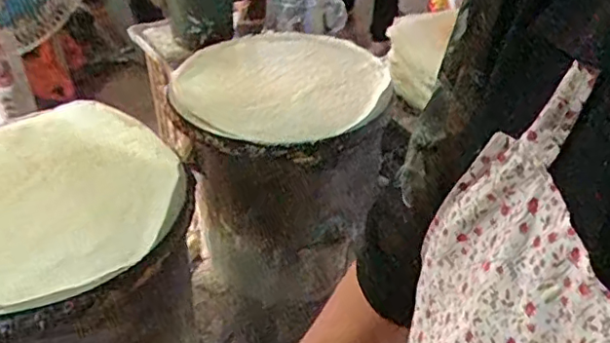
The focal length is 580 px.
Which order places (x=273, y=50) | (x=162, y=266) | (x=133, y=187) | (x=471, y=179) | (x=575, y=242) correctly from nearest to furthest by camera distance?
(x=575, y=242) → (x=471, y=179) → (x=162, y=266) → (x=133, y=187) → (x=273, y=50)

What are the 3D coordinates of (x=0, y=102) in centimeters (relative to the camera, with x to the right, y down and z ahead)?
(-63.8, -14.4, 122.1)

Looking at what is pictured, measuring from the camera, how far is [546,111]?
9.93 inches

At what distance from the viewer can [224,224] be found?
1.017 metres

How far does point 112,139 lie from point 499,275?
0.696 meters

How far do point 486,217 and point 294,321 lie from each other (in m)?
0.936

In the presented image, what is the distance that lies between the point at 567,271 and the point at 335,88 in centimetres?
79.0

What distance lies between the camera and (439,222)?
1.044ft

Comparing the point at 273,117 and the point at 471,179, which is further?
the point at 273,117

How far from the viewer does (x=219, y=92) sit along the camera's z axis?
97.8cm

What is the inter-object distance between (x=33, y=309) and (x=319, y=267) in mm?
553

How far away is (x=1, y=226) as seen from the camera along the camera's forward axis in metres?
0.737

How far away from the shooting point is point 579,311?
23.1 cm

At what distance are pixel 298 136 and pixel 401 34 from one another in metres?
0.454

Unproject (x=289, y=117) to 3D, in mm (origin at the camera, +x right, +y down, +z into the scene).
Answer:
(-24, -86, 928)

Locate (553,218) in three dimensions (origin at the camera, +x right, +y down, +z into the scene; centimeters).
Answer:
(10.6, 2.0, 24.8)

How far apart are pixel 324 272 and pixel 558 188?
2.838 feet

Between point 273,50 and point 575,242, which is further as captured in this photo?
point 273,50

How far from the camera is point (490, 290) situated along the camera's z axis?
265 millimetres

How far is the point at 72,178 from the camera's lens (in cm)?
80.6

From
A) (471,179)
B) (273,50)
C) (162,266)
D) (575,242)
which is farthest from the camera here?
(273,50)

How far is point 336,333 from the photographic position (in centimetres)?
49.6

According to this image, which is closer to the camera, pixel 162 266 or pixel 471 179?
pixel 471 179
